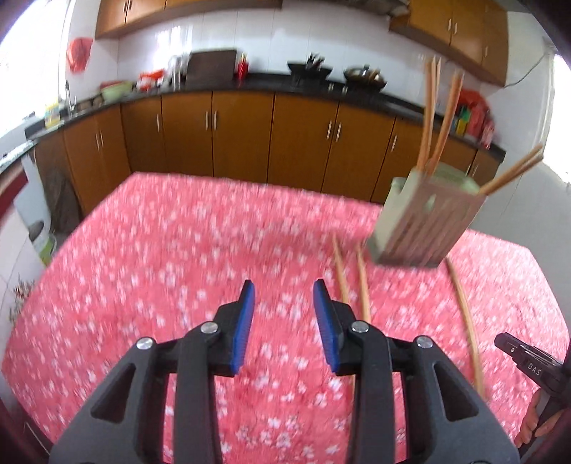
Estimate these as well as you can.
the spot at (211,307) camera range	215 mm
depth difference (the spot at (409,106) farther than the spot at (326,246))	1190 mm
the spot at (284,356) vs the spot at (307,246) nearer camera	The spot at (284,356)
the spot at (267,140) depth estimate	1305 mm
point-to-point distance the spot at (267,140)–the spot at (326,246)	1178 mm
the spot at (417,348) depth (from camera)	63 mm
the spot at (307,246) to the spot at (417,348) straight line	243 mm
